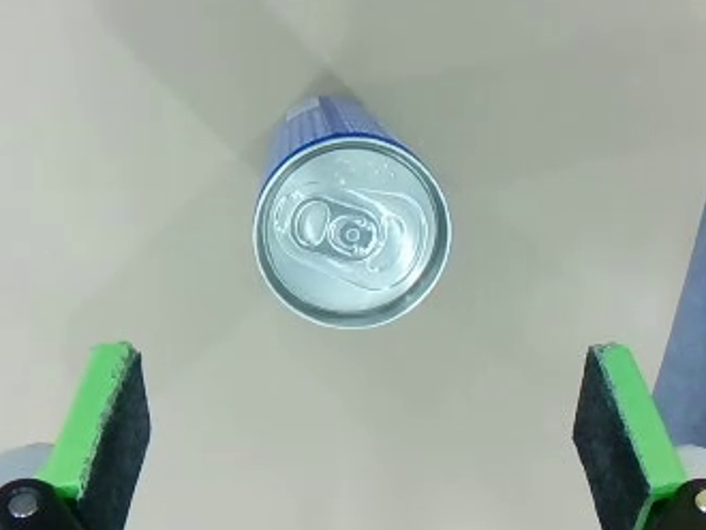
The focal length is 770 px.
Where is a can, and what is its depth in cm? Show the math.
Position in the image: (351, 219)
Endpoints: (272, 288), (410, 151)
Size in pixels = √((410 - 272)² + (288 - 151)²) = 194 px
True size ≈ 5.2 cm
Depth = focal length × true size / size in pixels = 770 × 5.2 / 194 = 20.6 cm
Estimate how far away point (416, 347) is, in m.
0.353
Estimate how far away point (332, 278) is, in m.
0.205
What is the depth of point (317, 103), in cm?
31.4
